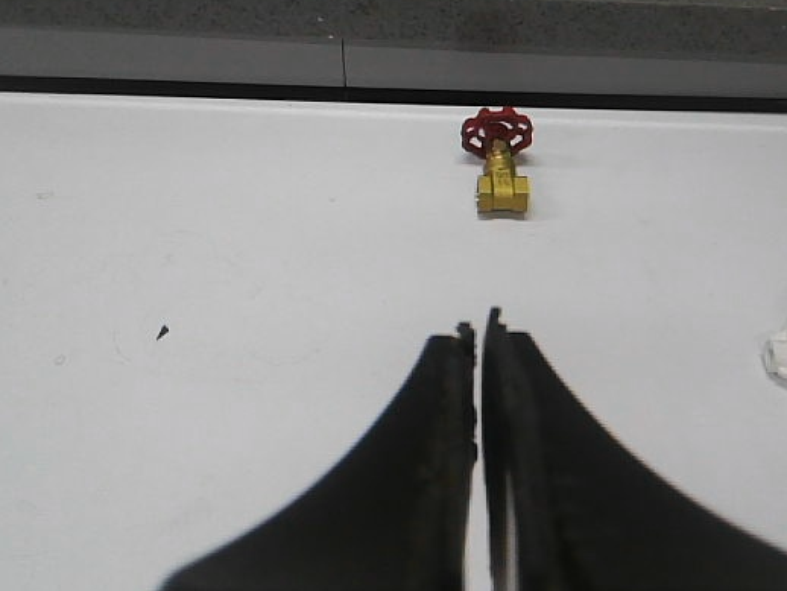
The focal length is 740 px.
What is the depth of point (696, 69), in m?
0.594
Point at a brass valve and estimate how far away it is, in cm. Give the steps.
Pixel: (496, 134)
Endpoints: (497, 111), (497, 210)
Size in pixels = 210 - 111 = 99 px
Real size ≈ 7.2 cm
Depth = focal length · real size / size in pixels = 740 · 7.2 / 99 = 53.8 cm
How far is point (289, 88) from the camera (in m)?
0.596
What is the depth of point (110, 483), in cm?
34.9
